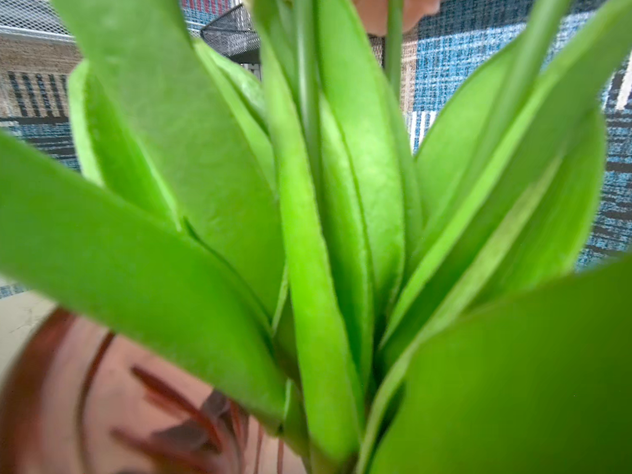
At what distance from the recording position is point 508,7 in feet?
0.962

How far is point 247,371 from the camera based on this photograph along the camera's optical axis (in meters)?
0.074

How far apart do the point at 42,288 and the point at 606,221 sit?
0.419 m

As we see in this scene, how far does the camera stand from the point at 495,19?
0.305m

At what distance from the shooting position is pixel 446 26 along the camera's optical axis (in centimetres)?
34.5

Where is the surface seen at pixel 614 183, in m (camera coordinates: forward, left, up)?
(0.266, -0.301, 0.051)

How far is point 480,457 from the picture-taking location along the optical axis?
4.2cm

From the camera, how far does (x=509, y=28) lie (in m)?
0.298

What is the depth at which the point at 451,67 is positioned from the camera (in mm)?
355

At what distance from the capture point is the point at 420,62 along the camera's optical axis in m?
0.384

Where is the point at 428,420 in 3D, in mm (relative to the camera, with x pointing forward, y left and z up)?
(53, -21, -32)

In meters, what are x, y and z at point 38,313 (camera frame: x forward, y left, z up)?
(0.429, 0.388, -0.100)

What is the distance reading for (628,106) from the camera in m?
0.246
